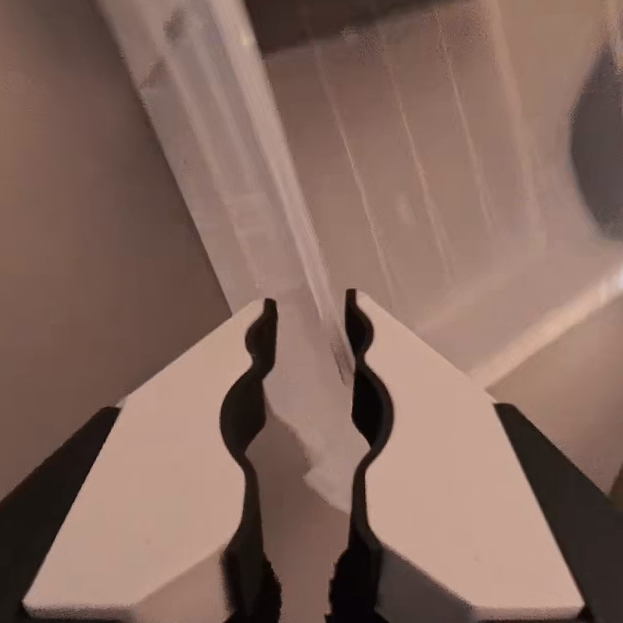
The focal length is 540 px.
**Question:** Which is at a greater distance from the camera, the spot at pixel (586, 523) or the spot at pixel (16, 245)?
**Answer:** The spot at pixel (16, 245).

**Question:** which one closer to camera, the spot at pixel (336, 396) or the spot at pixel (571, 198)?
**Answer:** The spot at pixel (336, 396).

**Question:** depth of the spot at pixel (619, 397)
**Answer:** Approx. 36.9 centimetres.

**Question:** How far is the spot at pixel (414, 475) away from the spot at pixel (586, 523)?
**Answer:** Approx. 2.4 centimetres.

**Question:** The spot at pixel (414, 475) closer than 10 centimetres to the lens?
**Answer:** Yes.

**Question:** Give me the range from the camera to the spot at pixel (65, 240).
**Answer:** Approx. 18.2 centimetres.

